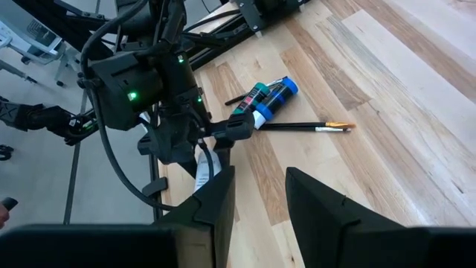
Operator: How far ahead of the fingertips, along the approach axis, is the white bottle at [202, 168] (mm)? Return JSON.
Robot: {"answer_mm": 248}
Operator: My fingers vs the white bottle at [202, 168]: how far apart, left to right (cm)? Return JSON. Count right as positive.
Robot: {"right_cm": -6.8}
